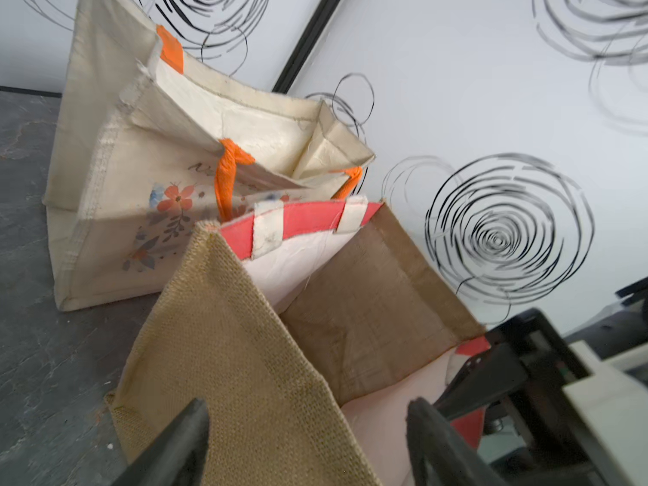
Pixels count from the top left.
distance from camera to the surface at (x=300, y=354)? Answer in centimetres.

13 cm

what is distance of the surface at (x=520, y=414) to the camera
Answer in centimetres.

19 cm

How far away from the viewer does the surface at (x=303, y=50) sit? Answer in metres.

0.78 m

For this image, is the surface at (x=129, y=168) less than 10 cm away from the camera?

No

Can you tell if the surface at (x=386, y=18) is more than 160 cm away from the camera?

No

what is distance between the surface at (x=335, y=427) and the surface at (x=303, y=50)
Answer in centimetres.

86 cm

